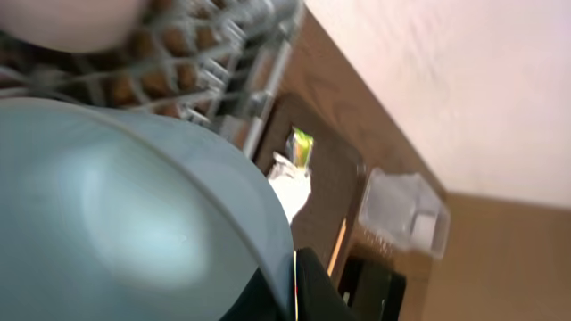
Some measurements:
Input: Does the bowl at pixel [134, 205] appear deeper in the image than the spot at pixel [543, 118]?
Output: No
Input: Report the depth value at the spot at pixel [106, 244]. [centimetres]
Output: About 13.0 cm.
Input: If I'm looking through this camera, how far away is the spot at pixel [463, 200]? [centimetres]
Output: It's about 108.0 cm away.
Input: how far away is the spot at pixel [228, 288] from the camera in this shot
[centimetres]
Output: 11.9 cm, roughly.
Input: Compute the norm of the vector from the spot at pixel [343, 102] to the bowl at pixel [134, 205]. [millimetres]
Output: Around 509 mm, point to point.
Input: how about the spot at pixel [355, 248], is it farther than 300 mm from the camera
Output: Yes
